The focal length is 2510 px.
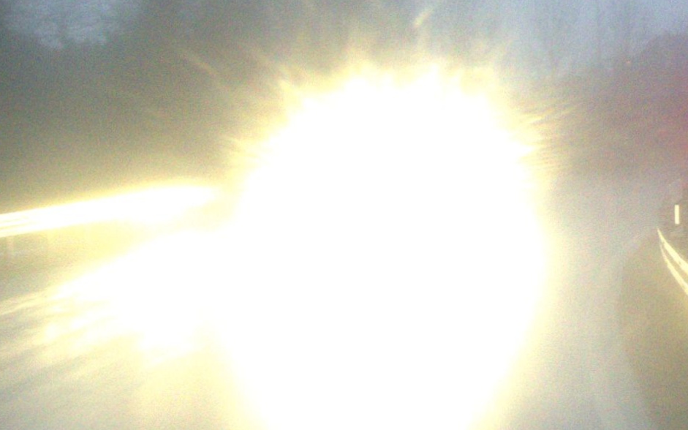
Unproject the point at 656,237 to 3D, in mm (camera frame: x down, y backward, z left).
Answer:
(217, -24172, -3021)

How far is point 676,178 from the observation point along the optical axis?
947 inches

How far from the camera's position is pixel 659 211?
24156 millimetres

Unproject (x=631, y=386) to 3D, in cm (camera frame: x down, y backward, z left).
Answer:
(121, -1773, -204)

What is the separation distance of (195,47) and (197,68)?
0.44m

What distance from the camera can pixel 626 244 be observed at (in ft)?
79.5

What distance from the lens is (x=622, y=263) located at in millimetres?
24173

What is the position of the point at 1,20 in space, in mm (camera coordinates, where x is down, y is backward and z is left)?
(-2956, -38546, 5255)

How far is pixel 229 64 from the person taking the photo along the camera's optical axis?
53861 millimetres

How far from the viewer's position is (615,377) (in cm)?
1902

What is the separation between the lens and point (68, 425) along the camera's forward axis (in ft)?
46.3

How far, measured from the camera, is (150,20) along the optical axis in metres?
53.1

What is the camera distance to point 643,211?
24.1 meters

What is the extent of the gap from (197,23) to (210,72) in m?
1.06
